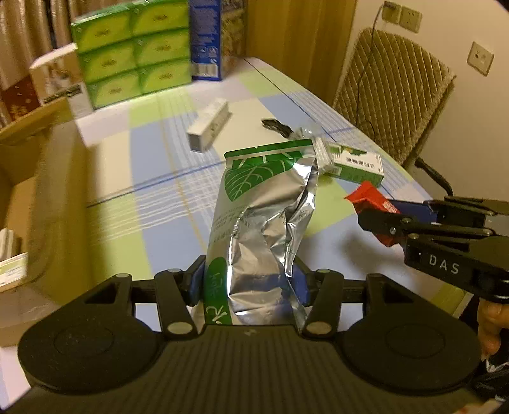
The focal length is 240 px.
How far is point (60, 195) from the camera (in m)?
0.209
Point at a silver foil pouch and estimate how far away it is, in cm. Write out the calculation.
Location: (267, 189)
Edge pixels: (212, 227), (303, 235)
Size in the image = sqrt((303 - 212)^2 + (235 - 227)^2) = 91 px
Actual size ≈ 5.4 cm
Depth = focal length * actual size / size in the image = 240 * 5.4 / 91 = 14.2 cm
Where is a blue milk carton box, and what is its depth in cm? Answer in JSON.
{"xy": [218, 24], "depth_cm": 44.6}
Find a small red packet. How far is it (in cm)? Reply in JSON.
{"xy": [366, 196], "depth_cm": 18.8}
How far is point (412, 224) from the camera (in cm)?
13.2
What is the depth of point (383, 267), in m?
0.266
